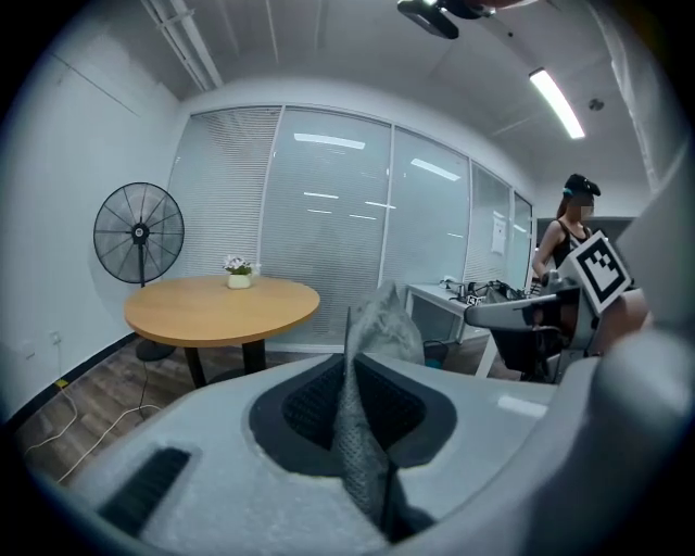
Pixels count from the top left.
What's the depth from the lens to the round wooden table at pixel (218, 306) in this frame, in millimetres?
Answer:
~549 millimetres
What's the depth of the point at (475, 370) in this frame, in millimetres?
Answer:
~1277 millimetres
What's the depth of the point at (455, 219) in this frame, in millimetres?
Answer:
~1626 millimetres
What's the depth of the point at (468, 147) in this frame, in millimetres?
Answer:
~1550 millimetres
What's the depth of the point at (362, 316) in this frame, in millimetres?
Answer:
~137 millimetres
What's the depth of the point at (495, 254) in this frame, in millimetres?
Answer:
~1855 millimetres
